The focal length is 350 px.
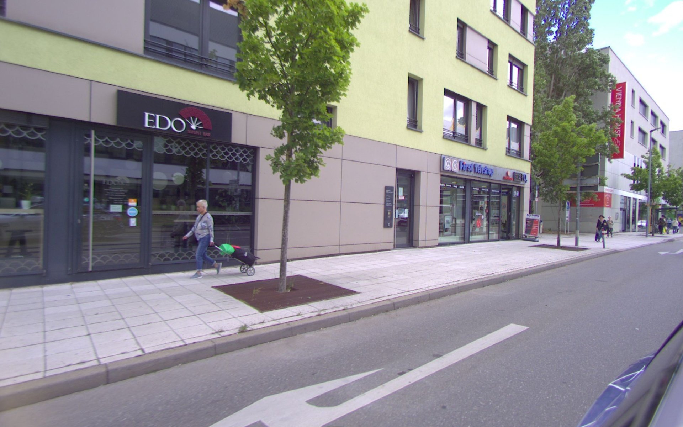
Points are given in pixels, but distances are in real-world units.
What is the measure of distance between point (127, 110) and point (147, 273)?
3195mm

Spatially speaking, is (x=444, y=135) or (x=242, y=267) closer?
(x=242, y=267)

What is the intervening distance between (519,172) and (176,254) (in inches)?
659

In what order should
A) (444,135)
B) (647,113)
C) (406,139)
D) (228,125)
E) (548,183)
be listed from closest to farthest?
(228,125)
(406,139)
(444,135)
(548,183)
(647,113)

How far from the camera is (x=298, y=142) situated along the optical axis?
20.7 feet

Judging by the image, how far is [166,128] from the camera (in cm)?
744

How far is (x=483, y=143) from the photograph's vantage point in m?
16.3

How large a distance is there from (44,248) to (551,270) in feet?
38.7

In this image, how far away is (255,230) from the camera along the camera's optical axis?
8.90 meters

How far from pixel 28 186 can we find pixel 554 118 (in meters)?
18.5

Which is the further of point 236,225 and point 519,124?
point 519,124

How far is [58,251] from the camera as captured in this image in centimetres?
649

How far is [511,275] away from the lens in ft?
28.4

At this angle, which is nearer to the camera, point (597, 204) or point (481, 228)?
point (481, 228)

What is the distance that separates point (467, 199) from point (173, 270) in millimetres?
12200

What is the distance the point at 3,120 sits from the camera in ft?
19.3

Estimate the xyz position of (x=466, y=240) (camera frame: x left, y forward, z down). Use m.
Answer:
(-5.68, 15.43, 1.30)

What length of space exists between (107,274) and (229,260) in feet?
7.60

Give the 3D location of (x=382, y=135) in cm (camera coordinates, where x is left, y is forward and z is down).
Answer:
(-151, 1163, -235)

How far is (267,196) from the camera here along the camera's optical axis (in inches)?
354

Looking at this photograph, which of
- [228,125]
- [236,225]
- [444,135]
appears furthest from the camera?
[444,135]

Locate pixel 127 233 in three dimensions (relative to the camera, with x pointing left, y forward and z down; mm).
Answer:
(5425, 9140, 597)

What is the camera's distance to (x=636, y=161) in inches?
1389
